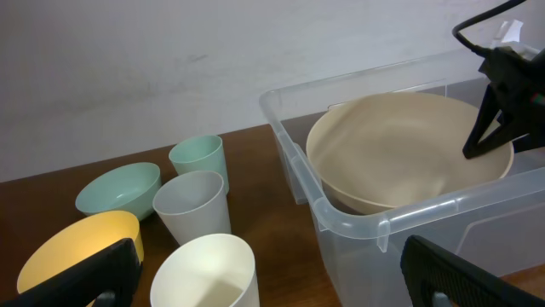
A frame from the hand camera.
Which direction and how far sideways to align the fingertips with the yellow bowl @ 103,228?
left by 21.1cm
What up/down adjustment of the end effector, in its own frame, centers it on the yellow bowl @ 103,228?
down by 16.0cm
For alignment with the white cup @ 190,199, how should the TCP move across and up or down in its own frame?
left by 10.0cm, down by 12.3cm
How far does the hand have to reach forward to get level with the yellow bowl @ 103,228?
19.3cm
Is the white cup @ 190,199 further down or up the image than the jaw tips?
up
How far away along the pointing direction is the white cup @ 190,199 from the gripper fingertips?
20.3cm
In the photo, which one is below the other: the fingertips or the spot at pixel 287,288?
the spot at pixel 287,288
